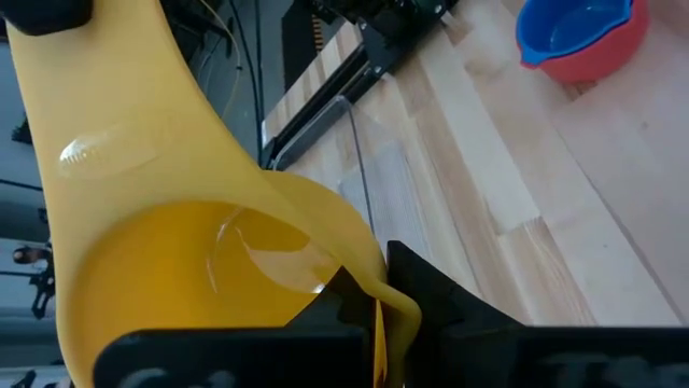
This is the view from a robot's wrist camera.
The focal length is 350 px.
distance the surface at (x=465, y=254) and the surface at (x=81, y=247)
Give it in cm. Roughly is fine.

Approximately 32 centimetres.

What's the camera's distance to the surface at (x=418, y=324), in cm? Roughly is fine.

Approximately 7 centimetres.

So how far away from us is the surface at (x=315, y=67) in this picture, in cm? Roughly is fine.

Approximately 68 centimetres.

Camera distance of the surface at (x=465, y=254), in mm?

Approximately 344 millimetres.

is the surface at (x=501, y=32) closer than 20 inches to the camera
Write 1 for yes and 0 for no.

1

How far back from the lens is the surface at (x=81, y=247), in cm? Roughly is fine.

Approximately 8 centimetres.

